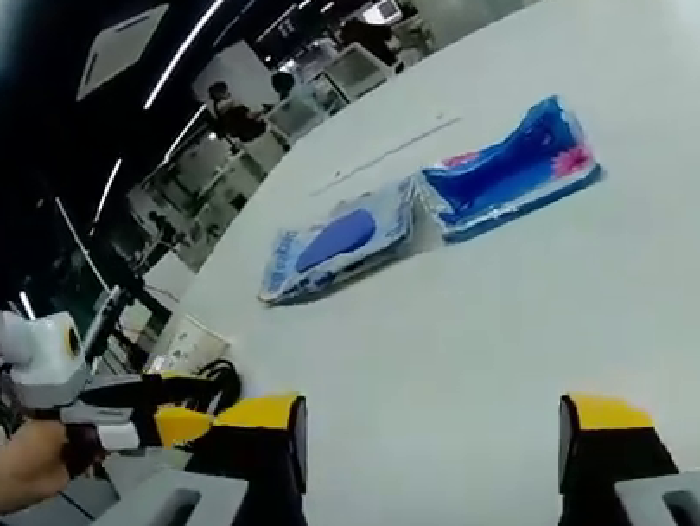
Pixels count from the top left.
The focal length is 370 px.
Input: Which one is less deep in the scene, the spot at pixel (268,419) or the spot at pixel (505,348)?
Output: the spot at pixel (268,419)
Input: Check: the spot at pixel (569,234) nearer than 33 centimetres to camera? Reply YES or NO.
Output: YES
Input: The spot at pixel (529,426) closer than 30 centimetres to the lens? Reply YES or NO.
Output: YES
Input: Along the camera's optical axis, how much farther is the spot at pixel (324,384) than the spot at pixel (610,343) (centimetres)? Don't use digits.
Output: thirteen centimetres
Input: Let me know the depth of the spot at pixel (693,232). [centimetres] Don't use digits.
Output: twelve centimetres
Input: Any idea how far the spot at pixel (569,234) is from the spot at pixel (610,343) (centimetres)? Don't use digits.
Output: eight centimetres
